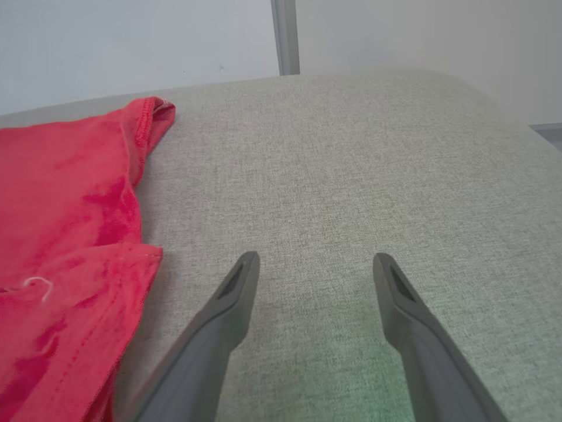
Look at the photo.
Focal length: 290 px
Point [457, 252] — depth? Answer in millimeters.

134

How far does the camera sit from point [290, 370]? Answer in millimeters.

111

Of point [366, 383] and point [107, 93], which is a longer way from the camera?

point [107, 93]

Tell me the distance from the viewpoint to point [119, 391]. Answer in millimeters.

111

